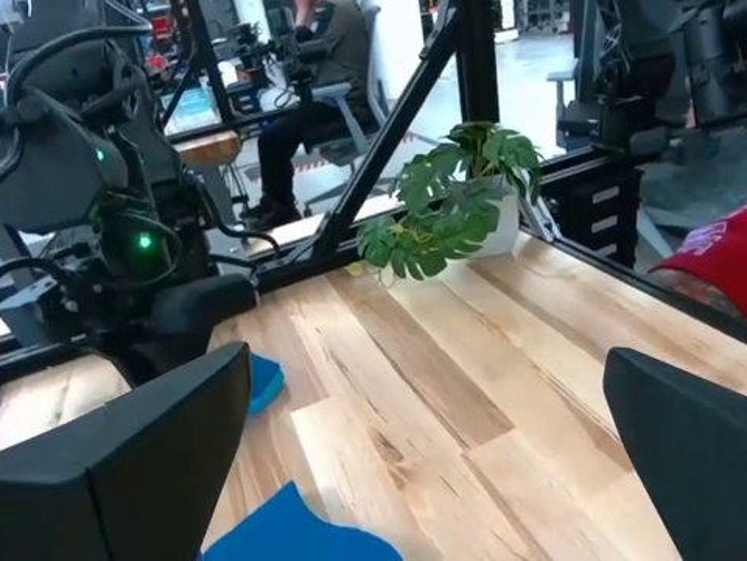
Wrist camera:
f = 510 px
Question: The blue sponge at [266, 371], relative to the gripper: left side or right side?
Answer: Left

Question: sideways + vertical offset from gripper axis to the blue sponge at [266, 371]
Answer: Left 11.2 centimetres, down 14.8 centimetres

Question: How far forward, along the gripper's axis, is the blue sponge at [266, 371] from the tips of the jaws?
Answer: ~26.0 centimetres

